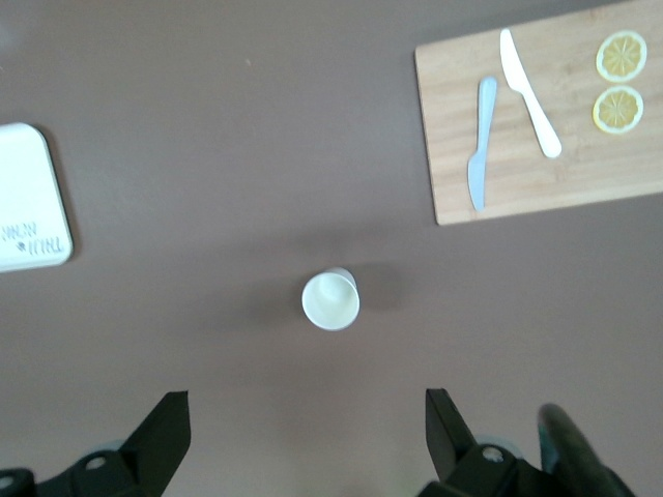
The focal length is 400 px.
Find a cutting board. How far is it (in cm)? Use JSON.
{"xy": [539, 167], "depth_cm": 53.7}
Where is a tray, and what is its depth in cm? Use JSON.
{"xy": [31, 198], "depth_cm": 63.3}
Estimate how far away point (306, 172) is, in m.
0.58
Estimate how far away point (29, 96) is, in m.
0.61
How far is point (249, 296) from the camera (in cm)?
63.0
